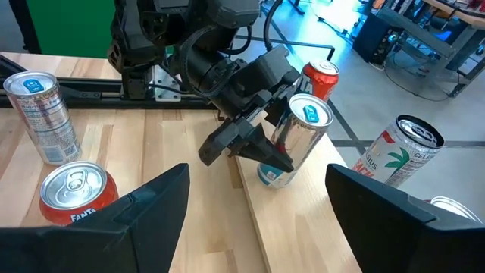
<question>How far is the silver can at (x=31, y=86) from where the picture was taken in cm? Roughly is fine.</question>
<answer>30</answer>
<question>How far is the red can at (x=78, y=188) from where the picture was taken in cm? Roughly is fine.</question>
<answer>23</answer>
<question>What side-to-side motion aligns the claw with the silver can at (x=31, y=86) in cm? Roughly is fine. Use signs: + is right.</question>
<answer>-26</answer>
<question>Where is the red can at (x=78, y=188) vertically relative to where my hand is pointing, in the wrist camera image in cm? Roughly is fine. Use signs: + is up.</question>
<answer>-7</answer>
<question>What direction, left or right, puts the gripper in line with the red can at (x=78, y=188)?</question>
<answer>left</answer>
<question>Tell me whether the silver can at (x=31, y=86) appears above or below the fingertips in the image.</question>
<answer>above</answer>
